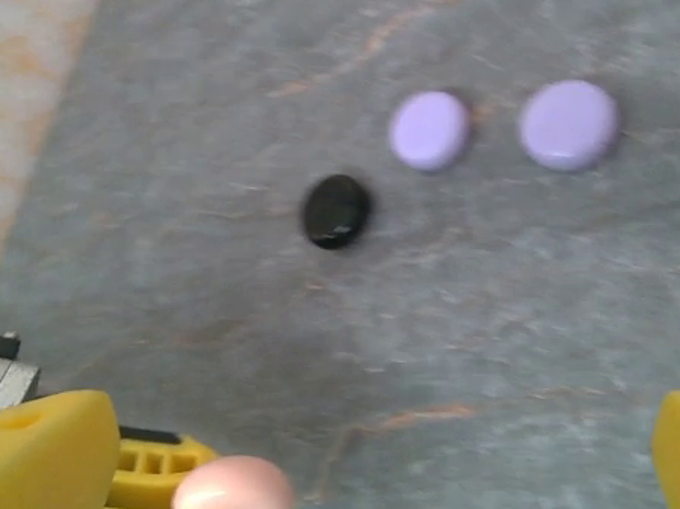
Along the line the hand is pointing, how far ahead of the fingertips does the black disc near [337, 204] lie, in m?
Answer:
Around 0.260 m forward.
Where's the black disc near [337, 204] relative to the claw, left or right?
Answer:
That's left.
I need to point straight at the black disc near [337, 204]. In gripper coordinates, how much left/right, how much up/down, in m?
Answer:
You'd move 0.028 m left and 0.094 m down.
